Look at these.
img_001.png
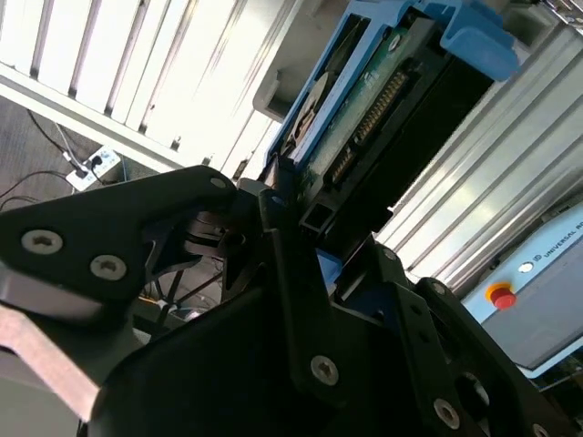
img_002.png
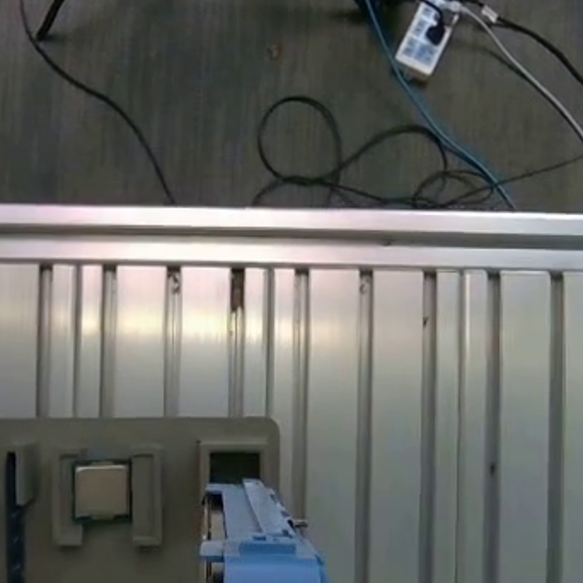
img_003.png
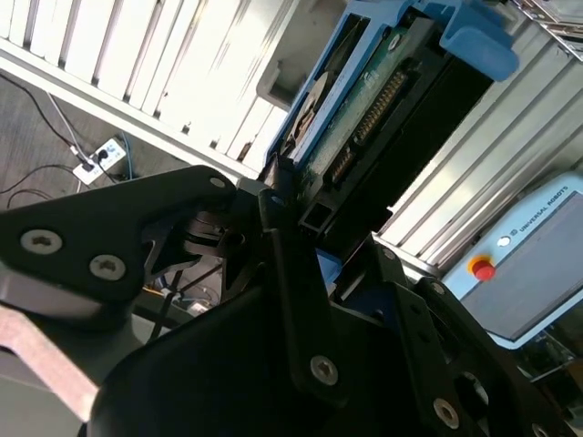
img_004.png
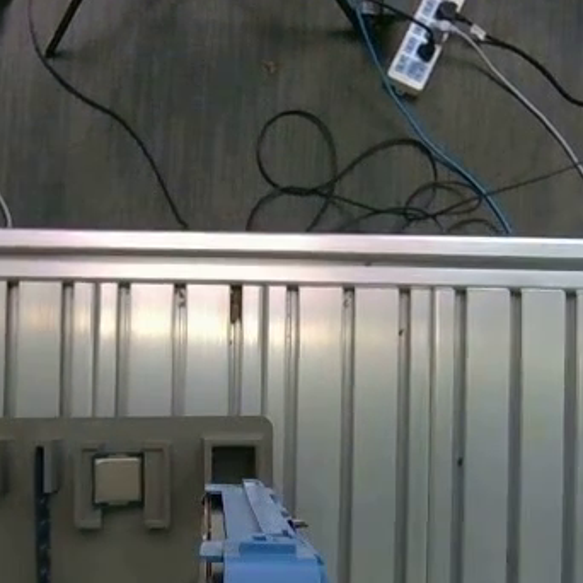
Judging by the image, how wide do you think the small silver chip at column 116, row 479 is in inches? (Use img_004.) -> 1.3 inches
